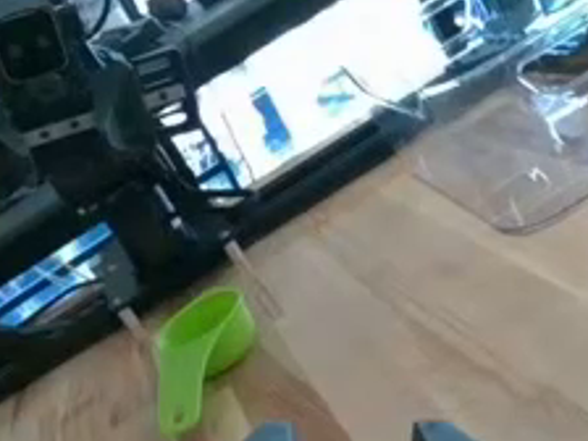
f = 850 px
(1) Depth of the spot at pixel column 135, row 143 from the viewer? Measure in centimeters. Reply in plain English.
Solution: Around 56.1 cm.
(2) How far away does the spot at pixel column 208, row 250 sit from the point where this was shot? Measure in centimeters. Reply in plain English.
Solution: Roughly 74.7 cm.
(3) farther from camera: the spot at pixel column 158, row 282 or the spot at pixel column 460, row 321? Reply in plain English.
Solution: It would be the spot at pixel column 158, row 282.
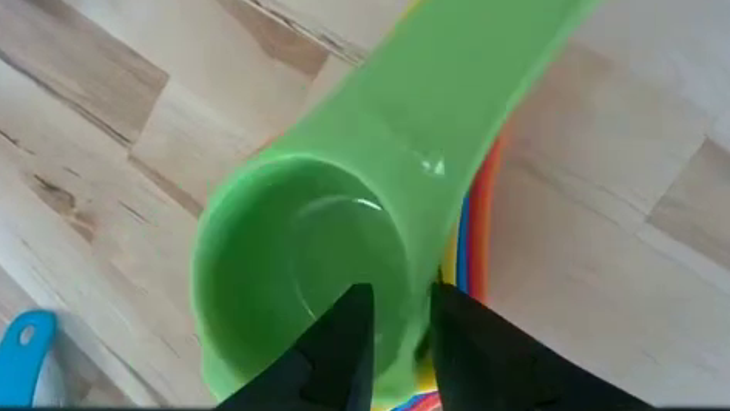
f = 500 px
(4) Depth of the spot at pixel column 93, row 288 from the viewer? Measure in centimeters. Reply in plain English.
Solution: Around 23.3 cm.
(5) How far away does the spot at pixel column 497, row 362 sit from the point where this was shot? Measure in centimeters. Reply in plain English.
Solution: Roughly 7.0 cm.
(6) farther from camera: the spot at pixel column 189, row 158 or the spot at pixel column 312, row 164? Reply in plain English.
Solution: It would be the spot at pixel column 189, row 158.
